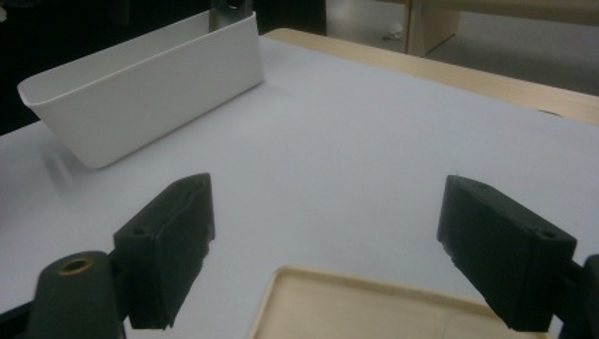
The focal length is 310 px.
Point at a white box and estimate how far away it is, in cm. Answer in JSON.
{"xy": [113, 99], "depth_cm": 32.6}
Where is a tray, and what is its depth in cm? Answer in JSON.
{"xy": [322, 305], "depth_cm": 20.7}
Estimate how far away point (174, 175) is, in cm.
33.1
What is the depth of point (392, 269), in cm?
22.0
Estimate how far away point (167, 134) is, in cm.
39.0
